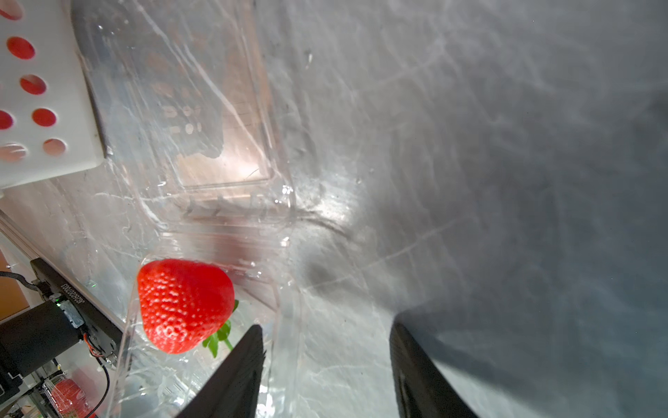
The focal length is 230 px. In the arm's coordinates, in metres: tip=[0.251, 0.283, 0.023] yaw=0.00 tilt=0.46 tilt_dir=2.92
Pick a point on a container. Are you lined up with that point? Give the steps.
Container: at (172, 58)
Where the gripper would land: (341, 314)
Offset right in the image ~ -0.081 m
Offset up in the image ~ 0.100 m
Image right, in the arm's axes = (cos(yaw), sin(yaw)) = (cos(0.00), sin(0.00)) = (1.000, 0.000)
Image up, in the arm's axes = (-sin(yaw), cos(yaw)) = (0.000, 1.000)
Move = offset right * image right + offset up * image up = -0.081 * (1.000, 0.000) + 0.100 * (0.000, 1.000) = (-0.081, 0.100) m
Target = tip + move = (0.251, 0.283) + (-0.081, 0.100) = (0.170, 0.383) m
Length of the move = sqrt((-0.081)**2 + 0.100**2) = 0.129 m
Lined up (within 0.02 m)? 0.129 >= 0.02, so no
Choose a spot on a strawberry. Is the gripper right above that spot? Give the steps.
Strawberry: at (186, 291)
Where the gripper would land: (341, 314)
Offset right in the image ~ -0.069 m
Offset up in the image ~ 0.006 m
Image right, in the arm's axes = (cos(yaw), sin(yaw)) = (cos(0.00), sin(0.00)) = (1.000, 0.000)
Image up, in the arm's axes = (-sin(yaw), cos(yaw)) = (0.000, 1.000)
Move = offset right * image right + offset up * image up = -0.069 * (1.000, 0.000) + 0.006 * (0.000, 1.000) = (-0.069, 0.006) m
Target = tip + move = (0.251, 0.283) + (-0.069, 0.006) = (0.182, 0.289) m
Length of the move = sqrt((-0.069)**2 + 0.006**2) = 0.069 m
Lined up (within 0.02 m)? 0.069 >= 0.02, so no
